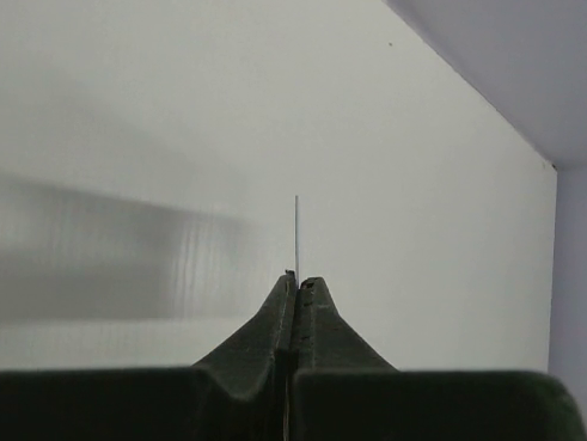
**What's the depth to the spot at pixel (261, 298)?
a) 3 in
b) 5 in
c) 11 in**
c

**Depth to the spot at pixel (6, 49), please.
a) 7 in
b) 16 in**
a

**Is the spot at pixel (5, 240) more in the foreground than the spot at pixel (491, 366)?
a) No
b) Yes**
b

